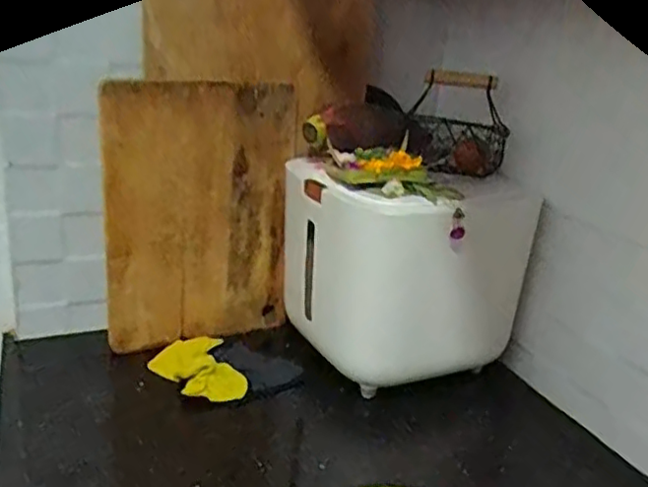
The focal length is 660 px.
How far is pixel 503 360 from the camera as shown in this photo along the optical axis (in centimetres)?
83.1

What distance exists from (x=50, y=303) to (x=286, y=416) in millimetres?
378

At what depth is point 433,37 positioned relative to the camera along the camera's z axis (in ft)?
3.362

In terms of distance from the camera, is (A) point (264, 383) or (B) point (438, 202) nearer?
(B) point (438, 202)

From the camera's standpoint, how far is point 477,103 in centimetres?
85.0

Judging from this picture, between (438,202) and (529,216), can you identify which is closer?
(438,202)

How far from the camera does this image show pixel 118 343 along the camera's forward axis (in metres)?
0.892

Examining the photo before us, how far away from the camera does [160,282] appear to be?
35.22 inches

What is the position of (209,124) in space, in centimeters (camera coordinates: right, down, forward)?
(-15.2, -15.8, 87.4)

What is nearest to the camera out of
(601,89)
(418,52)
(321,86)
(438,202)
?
(438,202)

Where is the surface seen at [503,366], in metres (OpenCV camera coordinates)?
(0.221, 0.151, 0.809)

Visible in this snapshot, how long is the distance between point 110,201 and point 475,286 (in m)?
0.451

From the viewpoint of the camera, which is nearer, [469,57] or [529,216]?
[529,216]

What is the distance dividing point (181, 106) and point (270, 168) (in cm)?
14.3

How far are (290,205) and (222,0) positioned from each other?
10.68 inches

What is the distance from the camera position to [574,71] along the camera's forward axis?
0.816 meters

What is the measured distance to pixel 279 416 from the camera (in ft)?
2.513

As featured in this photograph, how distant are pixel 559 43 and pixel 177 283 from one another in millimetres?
585

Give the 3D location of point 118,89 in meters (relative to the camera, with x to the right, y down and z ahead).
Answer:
(-0.238, -0.178, 0.761)

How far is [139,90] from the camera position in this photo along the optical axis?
772 millimetres

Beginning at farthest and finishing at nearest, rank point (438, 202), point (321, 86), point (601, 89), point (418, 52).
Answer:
point (418, 52) → point (321, 86) → point (601, 89) → point (438, 202)

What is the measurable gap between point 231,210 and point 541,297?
0.423 meters

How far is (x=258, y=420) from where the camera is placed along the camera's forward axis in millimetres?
757
